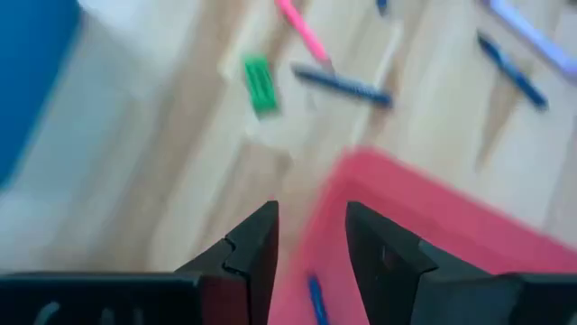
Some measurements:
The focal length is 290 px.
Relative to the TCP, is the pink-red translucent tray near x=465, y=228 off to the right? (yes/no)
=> Yes.
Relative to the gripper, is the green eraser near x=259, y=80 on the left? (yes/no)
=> Yes.
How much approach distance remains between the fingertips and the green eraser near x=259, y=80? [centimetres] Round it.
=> 15 cm.
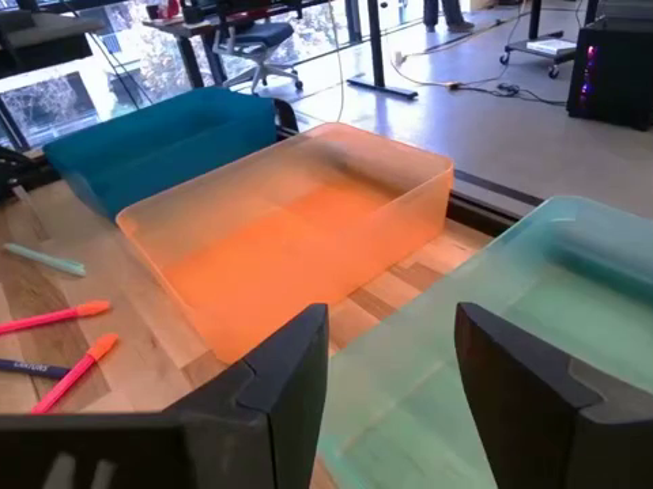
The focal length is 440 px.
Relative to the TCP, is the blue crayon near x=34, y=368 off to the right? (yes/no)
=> No.
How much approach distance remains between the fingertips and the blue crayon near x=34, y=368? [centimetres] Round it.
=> 19 cm.
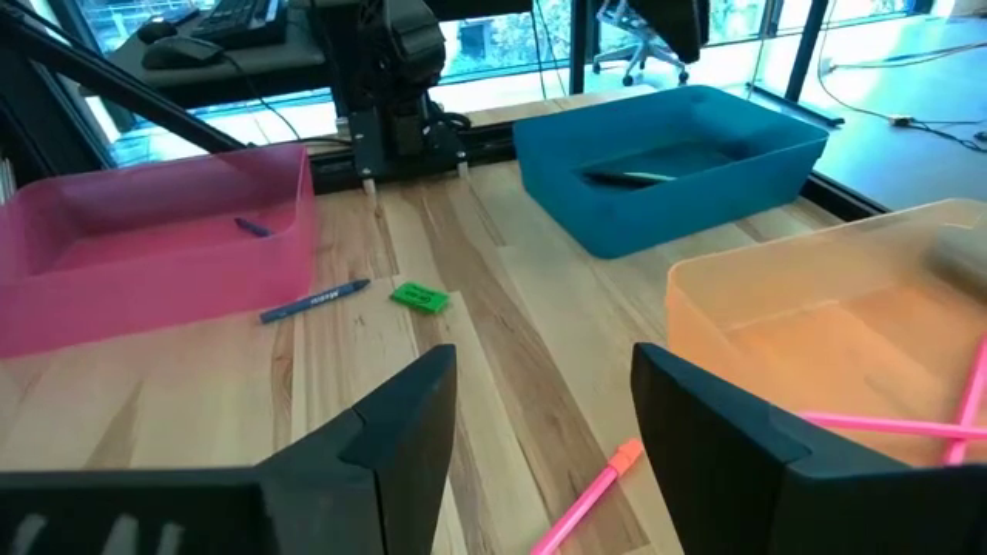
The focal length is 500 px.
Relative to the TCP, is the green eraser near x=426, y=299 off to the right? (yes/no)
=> No.
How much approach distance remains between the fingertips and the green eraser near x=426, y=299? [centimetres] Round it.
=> 28 cm.
